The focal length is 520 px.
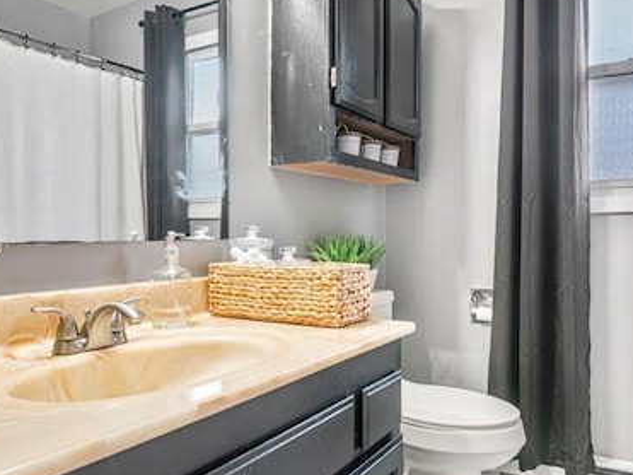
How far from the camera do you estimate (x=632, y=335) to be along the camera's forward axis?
1.84 metres

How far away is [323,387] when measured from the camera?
37.1 inches

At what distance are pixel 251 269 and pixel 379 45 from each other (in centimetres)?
97

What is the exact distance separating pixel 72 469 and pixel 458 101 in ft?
6.59

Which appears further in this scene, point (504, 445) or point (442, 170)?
point (442, 170)

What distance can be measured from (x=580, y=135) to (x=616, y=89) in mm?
279

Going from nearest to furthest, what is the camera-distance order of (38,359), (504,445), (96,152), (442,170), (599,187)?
(38,359), (96,152), (504,445), (599,187), (442,170)

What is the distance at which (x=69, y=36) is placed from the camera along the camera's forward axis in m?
1.14

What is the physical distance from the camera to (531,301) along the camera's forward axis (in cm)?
185

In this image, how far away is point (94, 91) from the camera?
1198mm

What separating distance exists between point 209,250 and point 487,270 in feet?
3.95

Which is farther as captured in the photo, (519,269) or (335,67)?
(519,269)

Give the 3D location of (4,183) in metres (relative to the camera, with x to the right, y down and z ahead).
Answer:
(-0.58, -0.10, 1.04)

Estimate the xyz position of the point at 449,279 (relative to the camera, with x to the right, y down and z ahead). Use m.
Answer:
(0.58, 0.18, 2.23)

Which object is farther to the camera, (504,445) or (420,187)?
(420,187)

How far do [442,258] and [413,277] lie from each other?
0.16 metres

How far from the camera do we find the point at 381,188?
2.38m

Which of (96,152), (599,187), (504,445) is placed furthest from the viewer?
(599,187)

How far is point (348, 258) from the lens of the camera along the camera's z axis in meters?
1.80

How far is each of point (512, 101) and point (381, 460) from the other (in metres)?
1.40

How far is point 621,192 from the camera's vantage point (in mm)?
1837

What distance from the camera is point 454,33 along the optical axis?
217cm

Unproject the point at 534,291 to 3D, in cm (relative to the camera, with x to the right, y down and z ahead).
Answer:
(80, 19, 185)
